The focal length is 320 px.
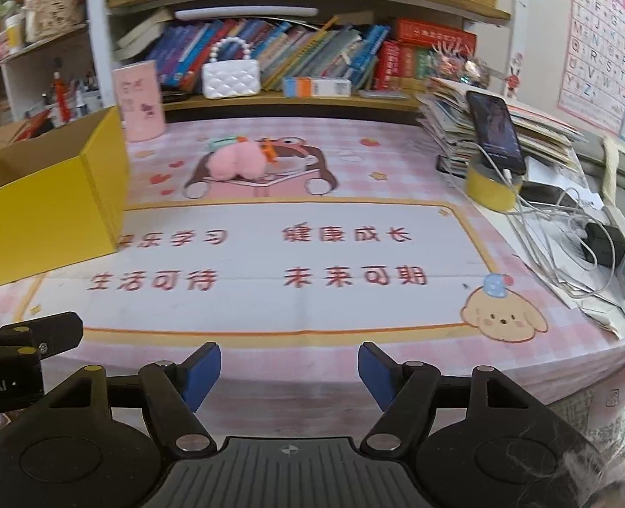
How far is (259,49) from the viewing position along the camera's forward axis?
62.5 centimetres

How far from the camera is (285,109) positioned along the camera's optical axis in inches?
26.39

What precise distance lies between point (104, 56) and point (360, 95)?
0.59 m

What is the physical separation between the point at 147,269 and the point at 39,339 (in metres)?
0.20

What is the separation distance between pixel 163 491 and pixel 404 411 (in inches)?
2.11

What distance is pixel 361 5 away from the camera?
62.7 centimetres

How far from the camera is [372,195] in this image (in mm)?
408

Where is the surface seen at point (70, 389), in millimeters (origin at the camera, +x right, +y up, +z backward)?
(-64, -36, -63)

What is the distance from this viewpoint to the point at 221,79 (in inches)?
24.00

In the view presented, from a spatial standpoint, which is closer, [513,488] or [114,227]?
[513,488]

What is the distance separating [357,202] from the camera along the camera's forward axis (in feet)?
1.29

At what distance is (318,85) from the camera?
25.20 inches

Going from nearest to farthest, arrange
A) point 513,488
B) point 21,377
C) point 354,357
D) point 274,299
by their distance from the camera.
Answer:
point 513,488, point 21,377, point 354,357, point 274,299

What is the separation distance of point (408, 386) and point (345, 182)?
377 mm

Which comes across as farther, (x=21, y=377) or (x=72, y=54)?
(x=72, y=54)

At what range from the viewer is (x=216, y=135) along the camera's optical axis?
0.57m

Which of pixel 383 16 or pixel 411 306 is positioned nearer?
pixel 411 306

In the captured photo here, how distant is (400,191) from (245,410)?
1.090ft

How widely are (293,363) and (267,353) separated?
0.80 inches

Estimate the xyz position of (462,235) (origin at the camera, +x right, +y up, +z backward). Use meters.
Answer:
(0.177, 0.024, -0.355)

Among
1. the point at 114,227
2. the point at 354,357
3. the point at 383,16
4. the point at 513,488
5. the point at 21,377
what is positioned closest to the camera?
the point at 513,488

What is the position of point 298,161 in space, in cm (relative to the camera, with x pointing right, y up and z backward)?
(-1.9, 13.9, -47.4)

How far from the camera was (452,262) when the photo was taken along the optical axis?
0.32 m
